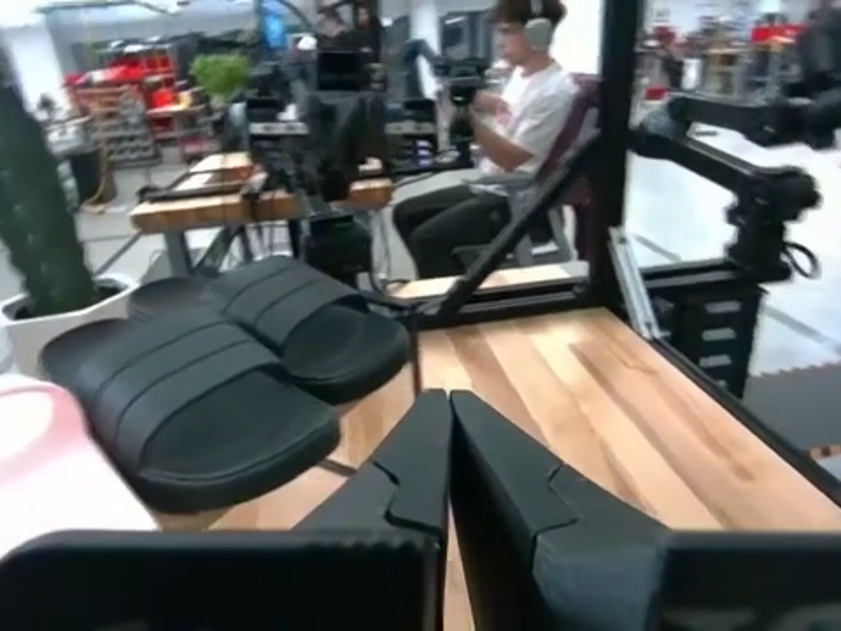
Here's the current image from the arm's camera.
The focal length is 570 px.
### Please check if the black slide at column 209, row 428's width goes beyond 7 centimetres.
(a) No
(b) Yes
(b) Yes

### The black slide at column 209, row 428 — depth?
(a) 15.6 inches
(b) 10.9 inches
(b) 10.9 inches

